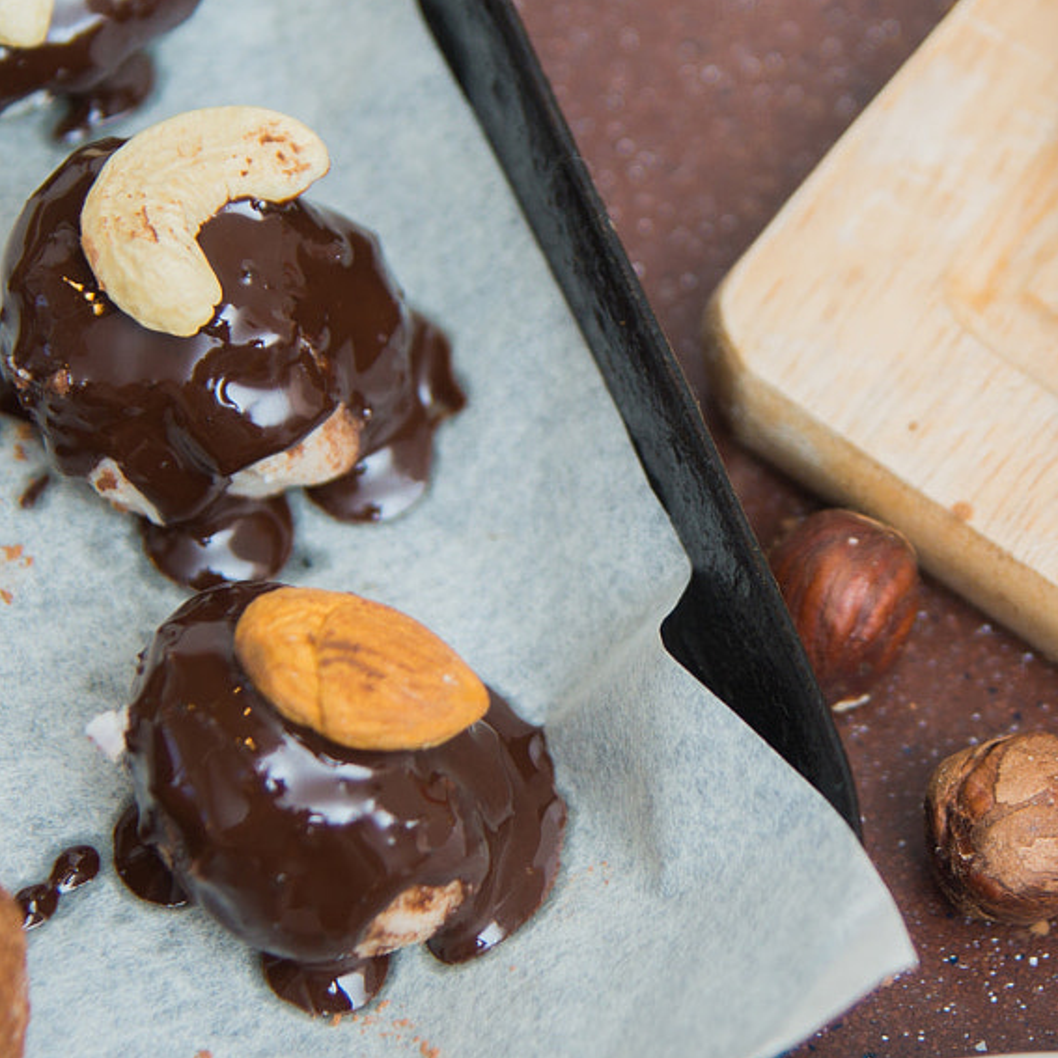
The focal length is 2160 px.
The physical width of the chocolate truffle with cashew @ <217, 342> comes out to 3 cm.
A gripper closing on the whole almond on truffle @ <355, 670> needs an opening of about 1 cm.
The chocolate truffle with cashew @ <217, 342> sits 17 cm from the camera.
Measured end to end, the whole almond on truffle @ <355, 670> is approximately 2 cm.
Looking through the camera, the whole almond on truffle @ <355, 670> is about 16 cm away.
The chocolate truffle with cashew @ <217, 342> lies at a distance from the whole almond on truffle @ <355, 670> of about 3 cm.
